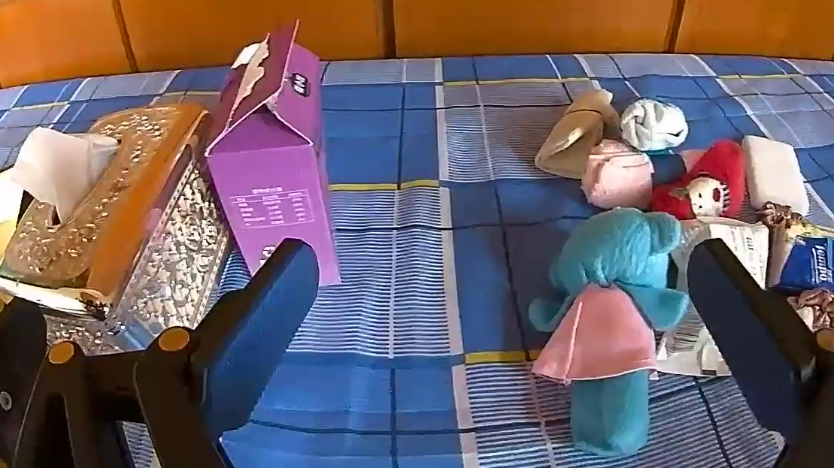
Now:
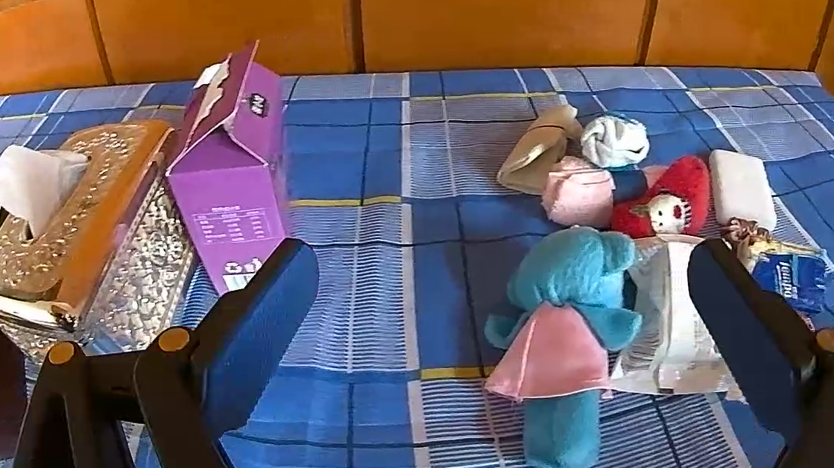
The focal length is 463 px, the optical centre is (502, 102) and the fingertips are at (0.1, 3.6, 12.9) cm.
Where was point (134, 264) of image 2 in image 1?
[169, 249]
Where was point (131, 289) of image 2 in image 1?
[165, 275]
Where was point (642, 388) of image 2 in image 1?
[686, 370]
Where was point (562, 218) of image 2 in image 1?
[602, 201]
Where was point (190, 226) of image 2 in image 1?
[228, 209]
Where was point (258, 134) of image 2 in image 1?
[301, 114]
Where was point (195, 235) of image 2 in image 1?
[233, 218]
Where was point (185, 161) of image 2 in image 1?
[226, 140]
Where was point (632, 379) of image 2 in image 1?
[677, 361]
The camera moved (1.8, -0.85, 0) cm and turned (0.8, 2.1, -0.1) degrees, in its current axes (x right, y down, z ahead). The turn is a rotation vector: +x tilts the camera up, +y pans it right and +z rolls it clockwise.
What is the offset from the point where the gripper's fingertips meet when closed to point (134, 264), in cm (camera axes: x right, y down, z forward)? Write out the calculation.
Same point in image 1: (169, 249)
Lens distortion: too large to triangulate
Depth ≈ 20.5 cm
Right of the camera ≈ -22.8 cm
Down from the camera ≈ 10.1 cm
From the fingertips = (right, down, depth) - fingertips = (-22.8, 10.1, 20.5) - (0.1, 3.6, 12.9) = (-22.9, 6.5, 7.6) cm
Would the fingertips close on that exact spot? no
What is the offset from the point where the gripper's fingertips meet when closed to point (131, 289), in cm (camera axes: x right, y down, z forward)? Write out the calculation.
Same point in image 1: (165, 275)
Lens distortion: too large to triangulate
Depth ≈ 19.5 cm
Right of the camera ≈ -22.6 cm
Down from the camera ≈ 11.4 cm
From the fingertips = (right, down, depth) - fingertips = (-22.6, 11.4, 19.5) - (0.1, 3.6, 12.9) = (-22.7, 7.8, 6.6) cm
Would the fingertips close on that exact spot? no
